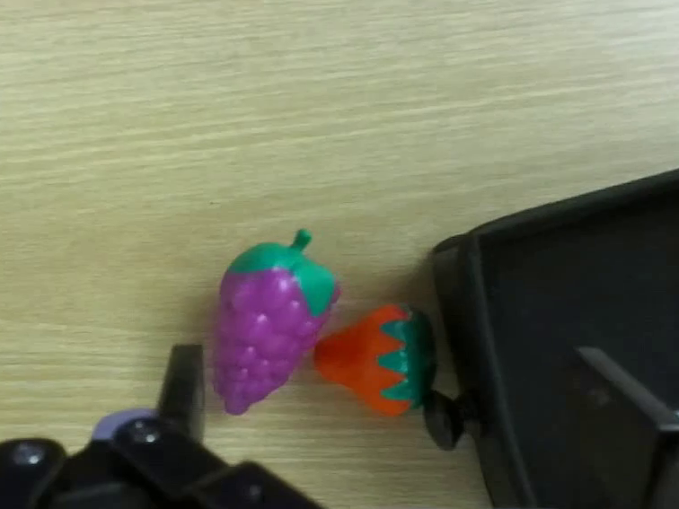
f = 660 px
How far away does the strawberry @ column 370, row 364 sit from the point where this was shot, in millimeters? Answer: 257 mm
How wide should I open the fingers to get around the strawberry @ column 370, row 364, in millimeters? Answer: 41 mm
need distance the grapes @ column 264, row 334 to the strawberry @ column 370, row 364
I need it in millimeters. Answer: 45 mm
